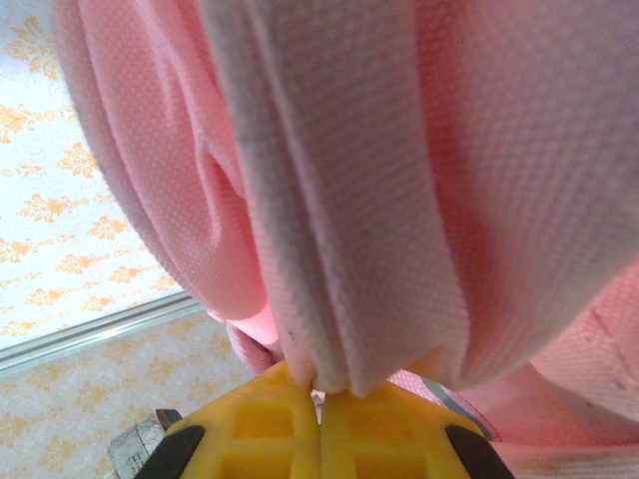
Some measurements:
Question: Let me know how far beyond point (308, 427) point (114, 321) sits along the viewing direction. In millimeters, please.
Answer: ~718 millimetres

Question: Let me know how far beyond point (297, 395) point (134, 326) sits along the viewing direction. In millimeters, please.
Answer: ~724 millimetres

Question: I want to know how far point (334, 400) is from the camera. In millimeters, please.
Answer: ~71 millimetres

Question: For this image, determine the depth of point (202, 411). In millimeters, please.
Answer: ~68 millimetres

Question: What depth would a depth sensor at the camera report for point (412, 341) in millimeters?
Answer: ~67 millimetres

